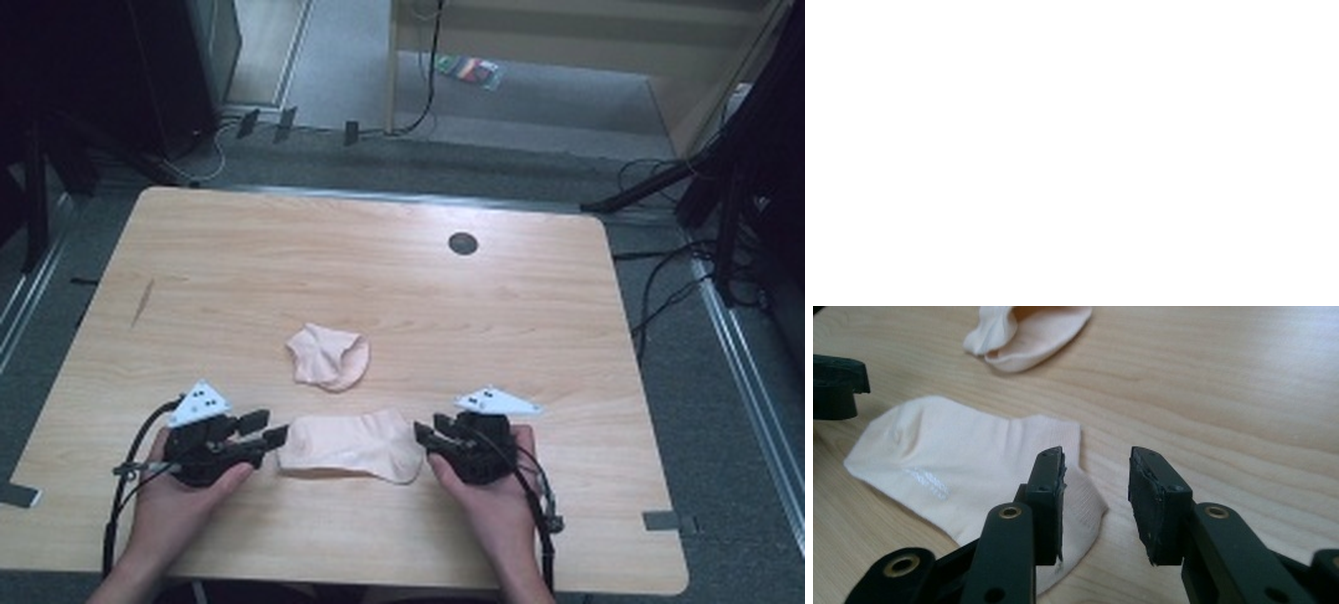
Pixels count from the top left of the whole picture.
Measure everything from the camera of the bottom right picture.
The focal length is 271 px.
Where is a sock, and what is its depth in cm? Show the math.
Pixel: (962, 460)
Edge pixels: (948, 533), (1023, 418)
Apparent size = sqrt((1023 - 948)^2 + (533 - 418)^2) = 137 px
Real size: about 8.1 cm
Distance from the camera = focal length * real size / apparent size = 271 * 8.1 / 137 = 16.0 cm
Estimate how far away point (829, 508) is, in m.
0.18
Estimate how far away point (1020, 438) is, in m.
0.17
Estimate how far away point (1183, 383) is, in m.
0.16
